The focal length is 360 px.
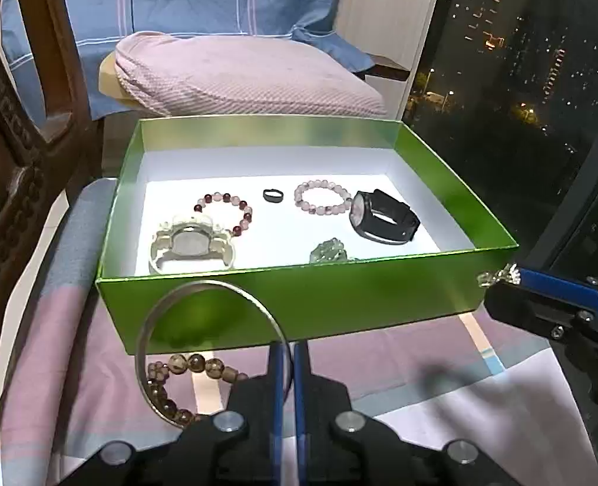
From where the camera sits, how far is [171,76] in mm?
384

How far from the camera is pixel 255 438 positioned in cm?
7.5

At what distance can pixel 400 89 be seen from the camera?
1172 millimetres

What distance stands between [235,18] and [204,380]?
949 mm

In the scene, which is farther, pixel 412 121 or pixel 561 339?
pixel 412 121

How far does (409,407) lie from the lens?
207 millimetres

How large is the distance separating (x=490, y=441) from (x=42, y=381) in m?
0.275

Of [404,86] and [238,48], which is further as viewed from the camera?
[404,86]

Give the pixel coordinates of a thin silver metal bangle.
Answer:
(207, 349)

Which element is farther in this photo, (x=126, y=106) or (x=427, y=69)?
(x=427, y=69)

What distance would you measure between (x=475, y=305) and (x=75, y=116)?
0.368 m

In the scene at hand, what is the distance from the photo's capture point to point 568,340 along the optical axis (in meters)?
0.107

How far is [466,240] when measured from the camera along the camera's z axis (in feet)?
0.939

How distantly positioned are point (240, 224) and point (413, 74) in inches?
43.87

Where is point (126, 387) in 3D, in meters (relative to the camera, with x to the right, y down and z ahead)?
(-0.104, 0.087, 0.188)

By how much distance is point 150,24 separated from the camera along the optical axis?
0.749 metres

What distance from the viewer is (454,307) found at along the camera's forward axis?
263 mm

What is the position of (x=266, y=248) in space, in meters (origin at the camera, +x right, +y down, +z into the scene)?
(-0.027, 0.004, 0.298)
